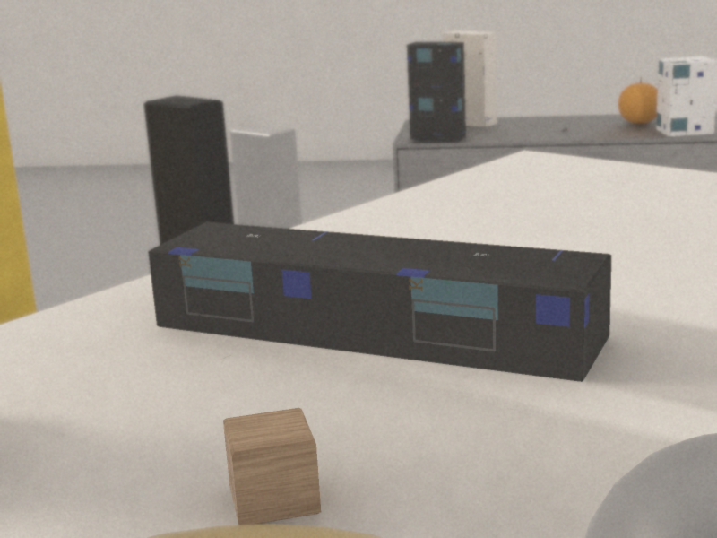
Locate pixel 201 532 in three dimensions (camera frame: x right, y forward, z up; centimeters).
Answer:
(-1.6, 10.8, -2.7)

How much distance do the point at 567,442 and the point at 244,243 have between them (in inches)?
7.05

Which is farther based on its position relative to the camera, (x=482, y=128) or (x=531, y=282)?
(x=482, y=128)

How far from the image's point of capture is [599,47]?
12.180ft

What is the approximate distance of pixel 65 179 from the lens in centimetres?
389.4

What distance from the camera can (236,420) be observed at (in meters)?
0.323

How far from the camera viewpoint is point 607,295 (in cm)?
42.2

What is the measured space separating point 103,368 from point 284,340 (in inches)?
2.97

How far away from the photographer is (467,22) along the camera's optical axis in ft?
12.300

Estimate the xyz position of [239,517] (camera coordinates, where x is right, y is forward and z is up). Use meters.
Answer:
(-0.035, 0.309, -0.073)

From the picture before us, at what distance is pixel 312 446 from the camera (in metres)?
0.307

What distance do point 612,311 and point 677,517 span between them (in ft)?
0.898

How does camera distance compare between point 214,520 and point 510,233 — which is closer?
point 214,520

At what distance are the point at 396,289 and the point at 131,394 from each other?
111 mm

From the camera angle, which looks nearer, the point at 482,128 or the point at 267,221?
the point at 482,128

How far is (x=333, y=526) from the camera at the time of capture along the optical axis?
0.308 meters

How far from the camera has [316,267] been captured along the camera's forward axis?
0.427 m
